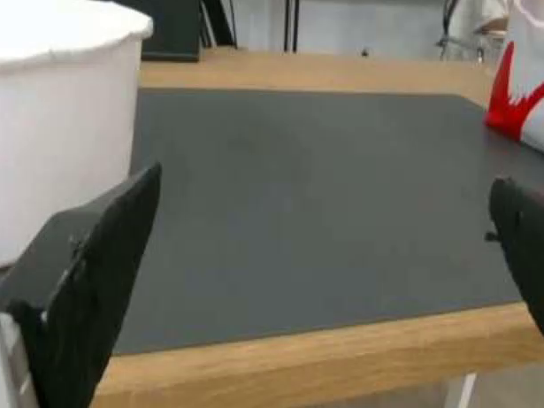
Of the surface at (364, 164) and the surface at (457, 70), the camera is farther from the surface at (457, 70).
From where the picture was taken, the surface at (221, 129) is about 45.0 cm away.
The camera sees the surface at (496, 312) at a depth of 24.7 cm.
